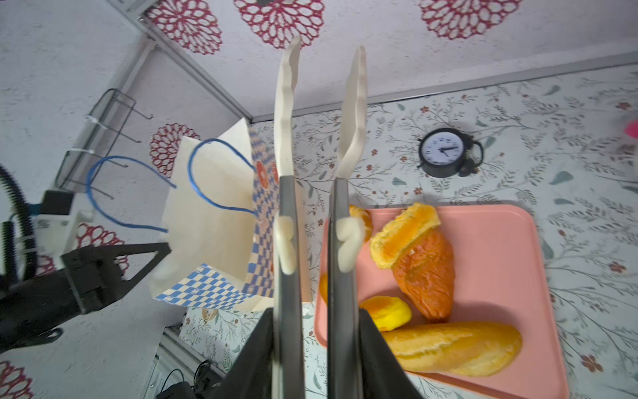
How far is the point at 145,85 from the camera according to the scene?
2.030 ft

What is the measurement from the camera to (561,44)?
1.379 feet

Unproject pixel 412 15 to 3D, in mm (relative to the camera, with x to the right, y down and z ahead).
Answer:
(190, -332, 441)

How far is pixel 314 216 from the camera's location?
0.579m

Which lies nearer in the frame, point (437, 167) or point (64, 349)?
point (437, 167)

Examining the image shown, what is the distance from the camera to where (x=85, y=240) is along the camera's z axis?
54.1 centimetres

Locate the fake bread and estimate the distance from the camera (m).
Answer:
[428, 276], 0.355 m

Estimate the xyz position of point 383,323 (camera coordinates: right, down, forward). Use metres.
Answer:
(0.109, 0.199, 0.366)

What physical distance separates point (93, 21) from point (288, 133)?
765mm

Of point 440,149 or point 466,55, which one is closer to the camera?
point 440,149

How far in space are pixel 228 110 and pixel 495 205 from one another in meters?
0.859

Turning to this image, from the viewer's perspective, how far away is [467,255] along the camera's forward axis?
0.390 metres

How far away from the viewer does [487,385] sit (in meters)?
0.325

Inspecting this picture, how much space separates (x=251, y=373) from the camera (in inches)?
2.40

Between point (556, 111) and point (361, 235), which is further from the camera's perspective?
point (556, 111)

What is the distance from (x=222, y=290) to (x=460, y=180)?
0.476 m

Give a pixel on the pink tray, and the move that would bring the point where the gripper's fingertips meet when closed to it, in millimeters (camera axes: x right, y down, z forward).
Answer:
[500, 242], offset (310, 25, 280)

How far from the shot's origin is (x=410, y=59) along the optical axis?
1.718ft

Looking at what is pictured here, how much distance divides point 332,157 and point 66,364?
79.4 centimetres
